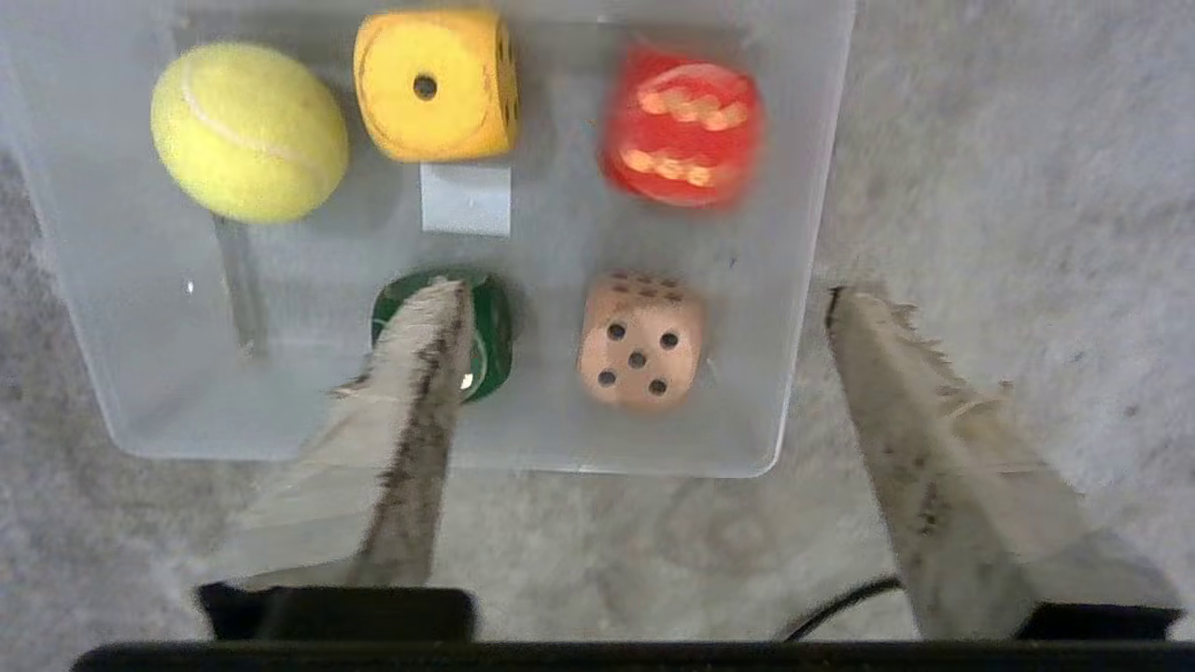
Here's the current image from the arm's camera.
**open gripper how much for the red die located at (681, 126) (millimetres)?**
59 mm or so.

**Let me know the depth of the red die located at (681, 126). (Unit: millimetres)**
About 224 mm from the camera.

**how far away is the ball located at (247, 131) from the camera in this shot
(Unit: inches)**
Maybe 8.7 in.

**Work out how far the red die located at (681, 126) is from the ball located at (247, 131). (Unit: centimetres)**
Estimated: 16.1 cm.

